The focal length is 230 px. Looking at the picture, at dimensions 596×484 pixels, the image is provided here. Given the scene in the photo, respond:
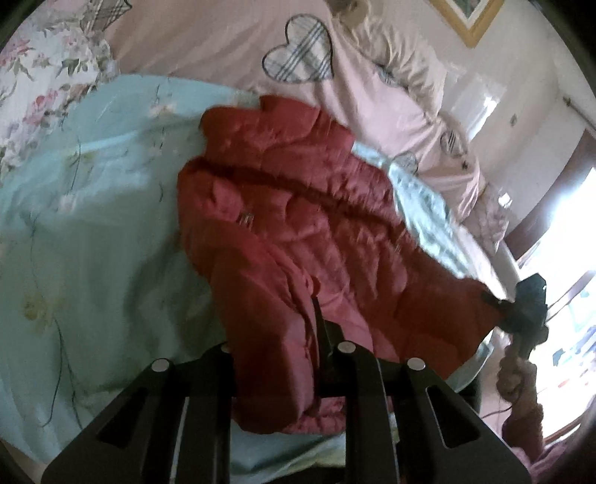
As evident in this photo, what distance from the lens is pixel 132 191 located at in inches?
9.85

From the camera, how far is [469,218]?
1.157 meters

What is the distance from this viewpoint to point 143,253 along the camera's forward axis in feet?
0.704

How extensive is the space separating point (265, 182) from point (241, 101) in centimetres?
29.4

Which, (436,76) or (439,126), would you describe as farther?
(439,126)

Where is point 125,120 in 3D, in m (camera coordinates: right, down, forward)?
(-0.299, -0.228, 0.302)

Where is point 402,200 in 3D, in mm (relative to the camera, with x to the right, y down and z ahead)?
(366, -136, 657)

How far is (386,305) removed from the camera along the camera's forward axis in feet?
1.001

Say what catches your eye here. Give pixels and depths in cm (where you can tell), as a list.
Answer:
- bright window (574, 305)
- light blue floral bedspread (86, 231)
- large dark red quilted jacket (306, 223): 33.0 cm
- floral pillow (40, 82)

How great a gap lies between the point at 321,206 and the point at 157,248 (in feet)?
0.878

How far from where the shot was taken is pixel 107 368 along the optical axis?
0.430 feet

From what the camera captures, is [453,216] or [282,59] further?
[453,216]

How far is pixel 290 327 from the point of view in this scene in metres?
0.085

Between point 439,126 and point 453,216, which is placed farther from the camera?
point 453,216

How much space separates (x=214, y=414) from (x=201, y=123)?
1.476ft

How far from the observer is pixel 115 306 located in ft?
0.543

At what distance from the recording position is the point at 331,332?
94 mm

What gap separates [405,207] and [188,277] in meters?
0.639
